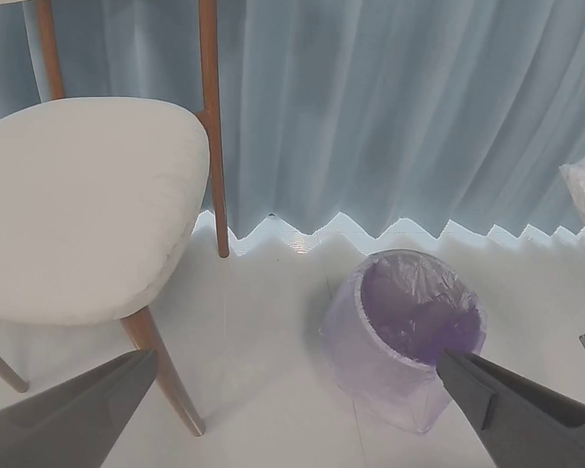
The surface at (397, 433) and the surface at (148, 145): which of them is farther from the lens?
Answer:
The surface at (397, 433)
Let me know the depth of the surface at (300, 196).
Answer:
About 809 millimeters
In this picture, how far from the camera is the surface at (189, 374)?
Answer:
About 590 millimeters
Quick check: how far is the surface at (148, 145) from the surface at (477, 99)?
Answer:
About 750 millimeters
